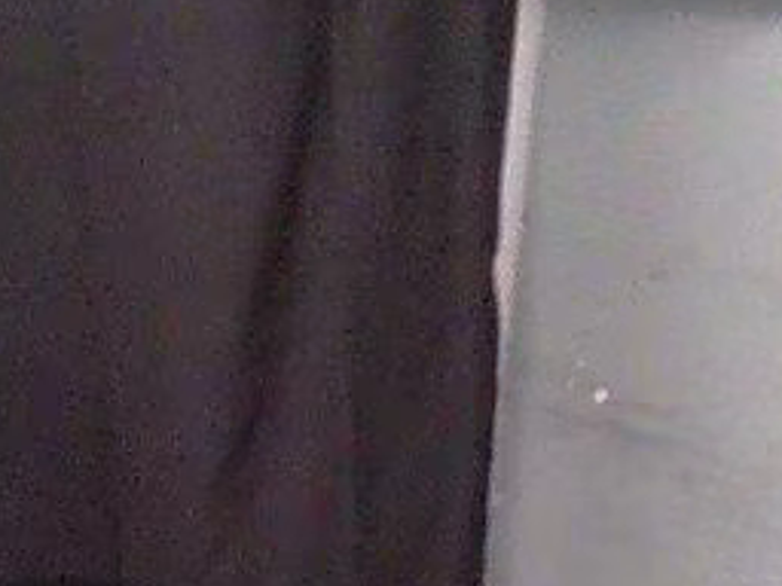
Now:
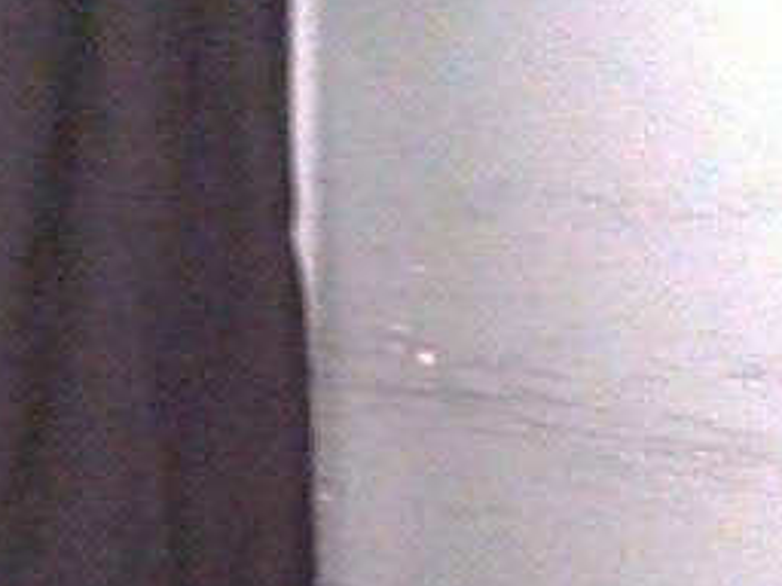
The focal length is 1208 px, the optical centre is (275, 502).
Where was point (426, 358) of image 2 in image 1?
[599, 396]
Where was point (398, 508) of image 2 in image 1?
[561, 523]
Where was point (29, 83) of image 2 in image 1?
[264, 132]
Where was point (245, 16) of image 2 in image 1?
[464, 73]
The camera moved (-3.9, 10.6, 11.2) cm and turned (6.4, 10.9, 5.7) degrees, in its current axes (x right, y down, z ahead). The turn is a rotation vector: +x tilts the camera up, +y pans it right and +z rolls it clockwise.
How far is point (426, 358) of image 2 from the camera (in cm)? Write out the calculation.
In image 1: (599, 396)
Lens distortion: small
With the camera's turn undone = (599, 396) rotated by (-6.4, -10.9, -5.7) degrees = (356, 513)
Disparity in y = 513 - 358 = 155 px
Pixels from centre = 513 - 502 = 11 px
Depth = (focal length * move down - pixels from centre * move ahead) / disparity = (1208 * 10.6 - 11 * 11.2) / 155 = (12804.8 - 123.2) / 155 = 12681.6 / 155 = 81.8 cm
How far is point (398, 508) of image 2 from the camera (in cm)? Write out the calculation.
In image 1: (561, 523)
Lens distortion: small
With the camera's turn undone = (561, 523) rotated by (-6.4, -10.9, -5.7) degrees = (335, 640)
Disparity in y = 640 - 508 = 132 px
Pixels from centre = 640 - 502 = 138 px
Depth = (focal length * move down - pixels from centre * move ahead) / disparity = (1208 * 10.6 - 138 * 11.2) / 132 = (12804.8 - 1545.6) / 132 = 11259.2 / 132 = 85.3 cm
